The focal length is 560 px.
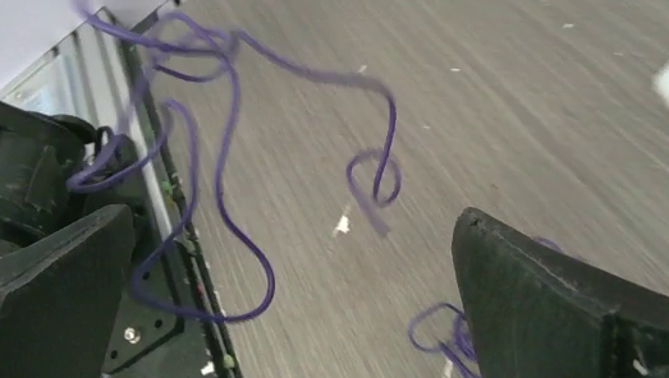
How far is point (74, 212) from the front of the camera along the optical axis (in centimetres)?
34.9

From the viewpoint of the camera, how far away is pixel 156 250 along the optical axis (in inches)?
16.04

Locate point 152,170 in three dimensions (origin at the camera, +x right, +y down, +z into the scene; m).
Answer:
(-0.152, -0.016, 0.453)

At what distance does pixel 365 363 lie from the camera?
1.030ft

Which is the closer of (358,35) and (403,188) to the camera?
(403,188)

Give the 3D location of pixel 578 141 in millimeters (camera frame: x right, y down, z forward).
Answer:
(136, -27, 315)

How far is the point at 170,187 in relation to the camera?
0.437 meters

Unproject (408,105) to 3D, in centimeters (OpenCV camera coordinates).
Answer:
(4.9, -5.7, 37.3)

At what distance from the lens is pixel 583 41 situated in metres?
0.339

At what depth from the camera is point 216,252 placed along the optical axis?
390mm

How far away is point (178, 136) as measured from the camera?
0.459 metres

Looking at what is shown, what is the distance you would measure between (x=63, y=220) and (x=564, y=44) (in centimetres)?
33.0

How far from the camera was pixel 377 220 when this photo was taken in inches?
13.69

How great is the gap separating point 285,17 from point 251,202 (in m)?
0.172

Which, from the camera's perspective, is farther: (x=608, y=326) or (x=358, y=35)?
(x=358, y=35)

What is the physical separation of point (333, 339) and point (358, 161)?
0.379 feet

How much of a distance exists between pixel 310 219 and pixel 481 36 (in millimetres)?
168

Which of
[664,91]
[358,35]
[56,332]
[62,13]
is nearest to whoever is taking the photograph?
[56,332]

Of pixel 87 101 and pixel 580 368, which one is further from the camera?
pixel 87 101

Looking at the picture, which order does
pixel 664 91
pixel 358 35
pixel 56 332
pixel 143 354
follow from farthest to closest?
pixel 358 35 > pixel 143 354 > pixel 664 91 > pixel 56 332

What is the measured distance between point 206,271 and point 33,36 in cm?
39.6

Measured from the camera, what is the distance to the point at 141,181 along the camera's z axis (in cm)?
45.0

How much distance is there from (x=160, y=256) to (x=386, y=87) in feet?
0.673
